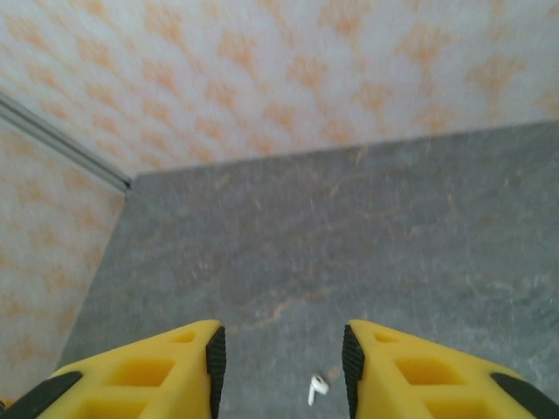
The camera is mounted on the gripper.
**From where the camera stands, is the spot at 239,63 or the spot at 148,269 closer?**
the spot at 239,63

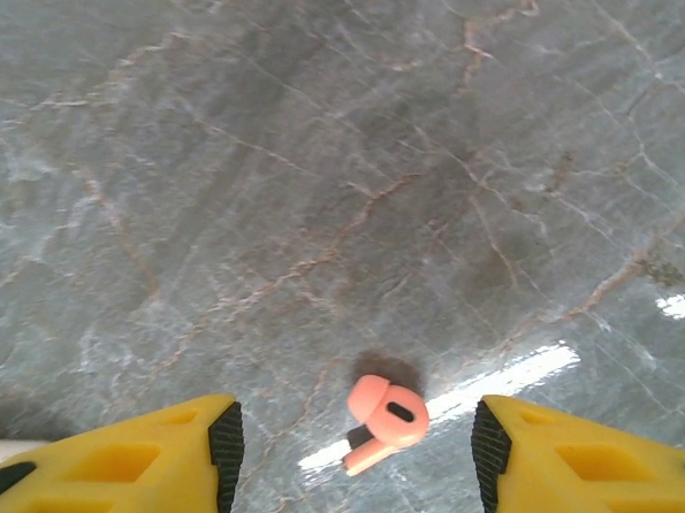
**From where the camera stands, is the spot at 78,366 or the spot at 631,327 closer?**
the spot at 631,327

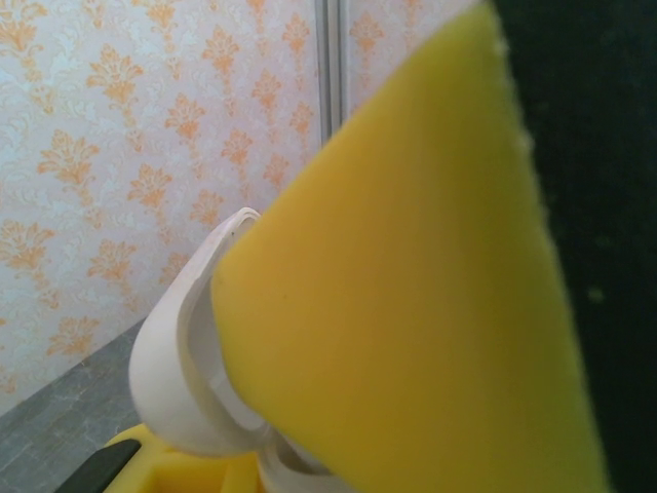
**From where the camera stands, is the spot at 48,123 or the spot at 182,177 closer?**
the spot at 48,123

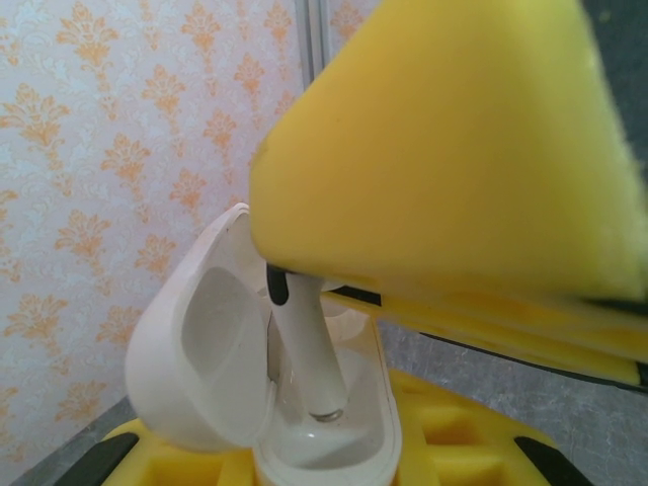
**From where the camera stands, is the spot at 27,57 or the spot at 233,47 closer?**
the spot at 27,57

